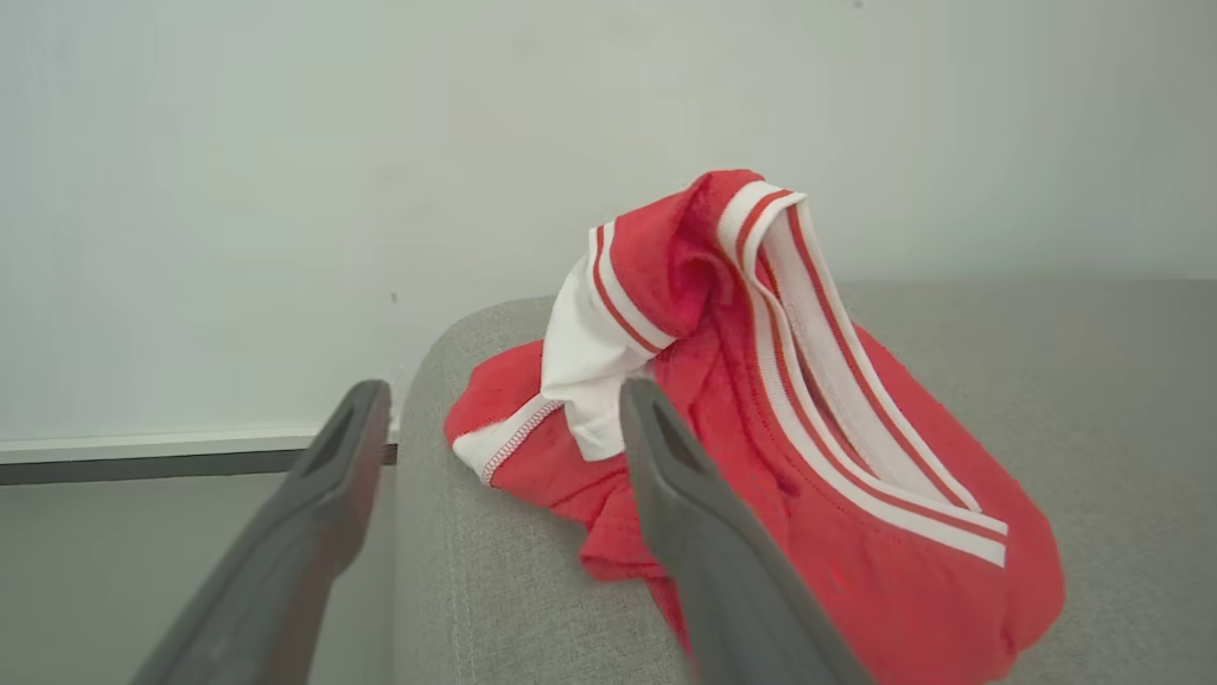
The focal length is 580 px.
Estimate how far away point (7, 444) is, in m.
0.664
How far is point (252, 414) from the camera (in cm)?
67.4
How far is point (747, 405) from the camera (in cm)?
23.3
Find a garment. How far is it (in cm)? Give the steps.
Position in the image: (696, 305)
Edges: (568, 274), (1015, 656)
Size in pixels = √((1015 − 568)² + (656 − 274)²) = 588 px
Real size ≈ 21.7 cm
Depth = focal length × real size / size in pixels = 580 × 21.7 / 588 = 21.4 cm
